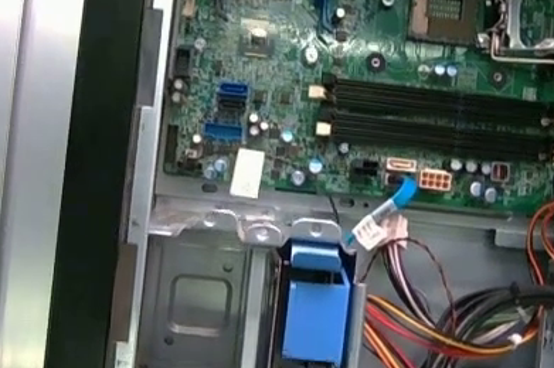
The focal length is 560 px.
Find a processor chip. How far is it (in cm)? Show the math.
Location: (447, 0)
Opposite edges: (412, 6), (477, 12)
Span in the image = sqrt((477 - 412)^2 + (12 - 6)^2) = 65 px
True span ≈ 3.9 cm
Distance = focal length * true span / span in the image = 560 * 3.9 / 65 = 33.6 cm
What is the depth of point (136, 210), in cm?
18.0
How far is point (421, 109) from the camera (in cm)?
33.0
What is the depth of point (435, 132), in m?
0.330
